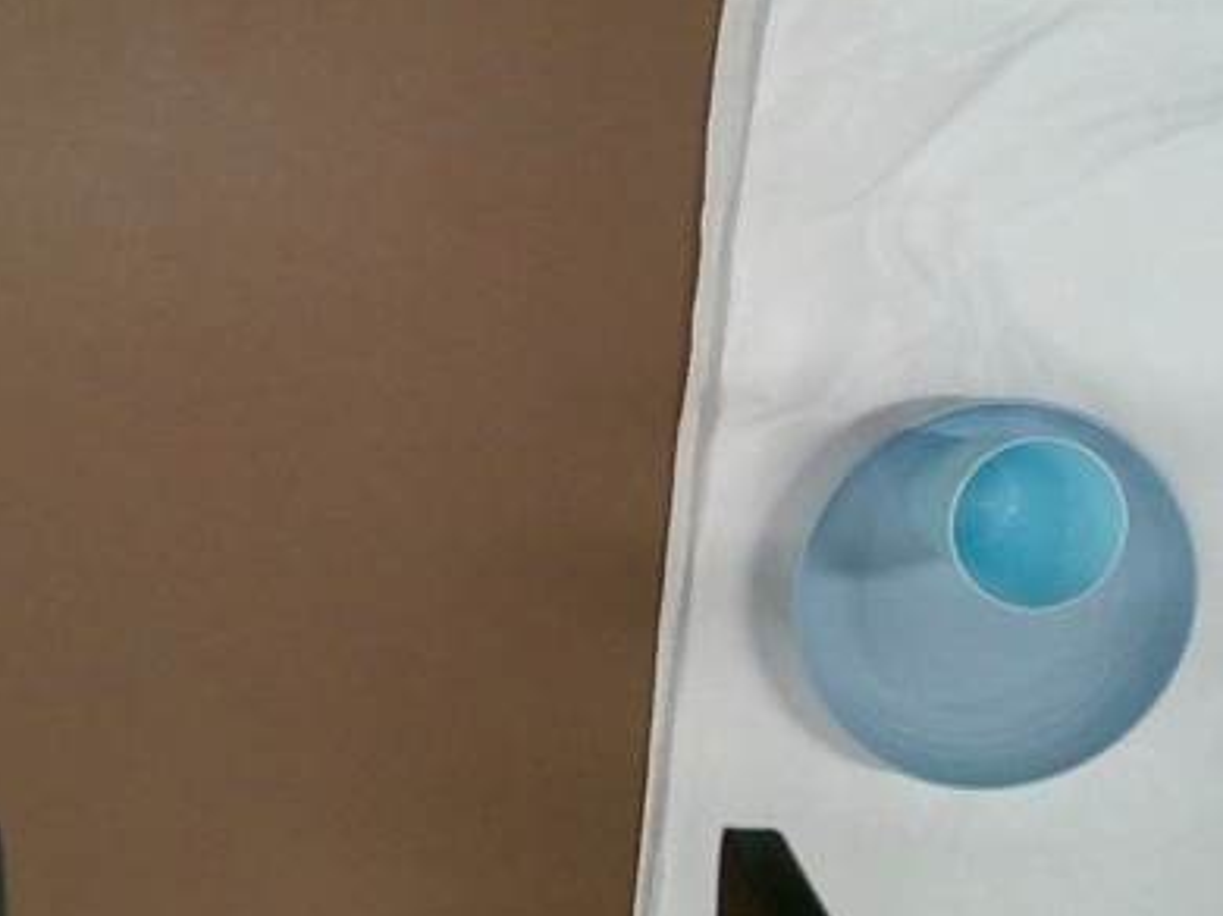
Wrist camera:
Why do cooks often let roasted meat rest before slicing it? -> Resting helps the meat hold on to its juices when it is cut.
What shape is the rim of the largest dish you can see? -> Its rim is round.
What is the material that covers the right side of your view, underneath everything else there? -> It is a white cloth with some wrinkles.
From this photo, how wide is the plate located at (961, 691)? -> 20.1 centimeters
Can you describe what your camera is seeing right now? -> I see a blue cup standing in a wider, round dish on a white cloth, with a plain brown surface to the left and a dark tip poking in at the bottom edge.
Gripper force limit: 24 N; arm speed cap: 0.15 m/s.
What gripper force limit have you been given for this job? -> 24 N
